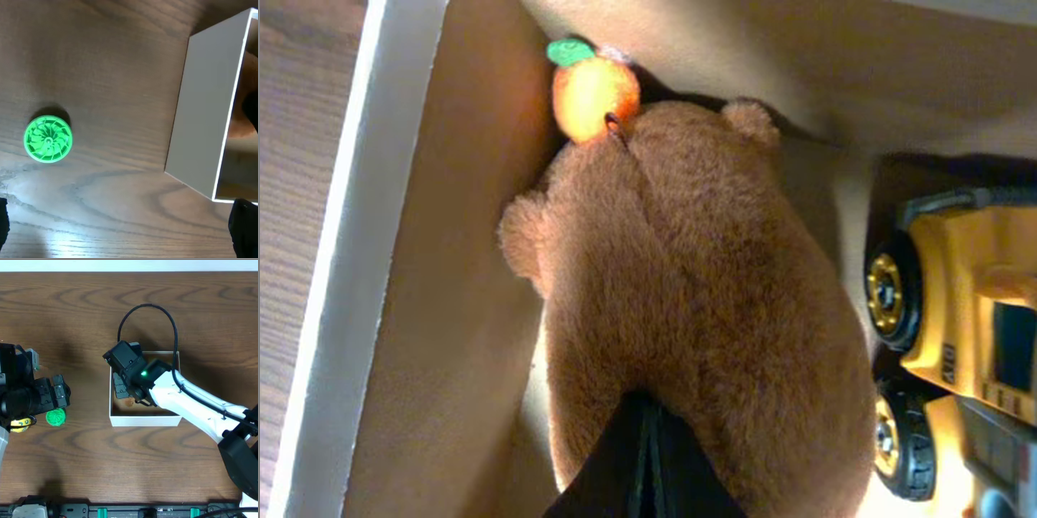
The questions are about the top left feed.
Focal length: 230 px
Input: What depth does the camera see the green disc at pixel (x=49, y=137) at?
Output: 249 mm.
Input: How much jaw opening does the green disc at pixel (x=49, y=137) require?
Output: 51 mm.
